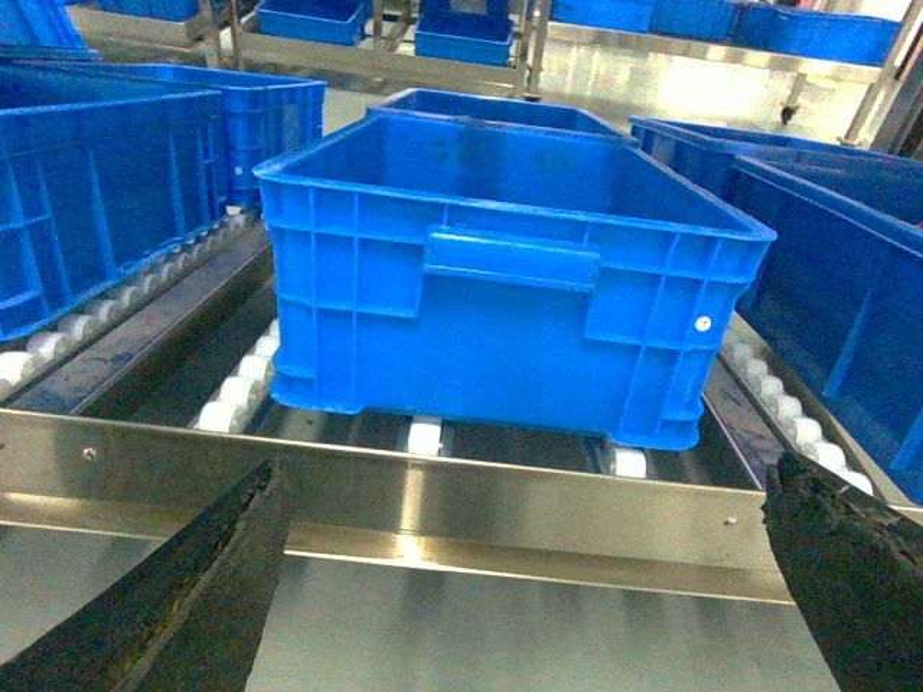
In this image, is the blue block at (476, 270) less than 17 inches from the tips of the fingers? (yes/no) yes
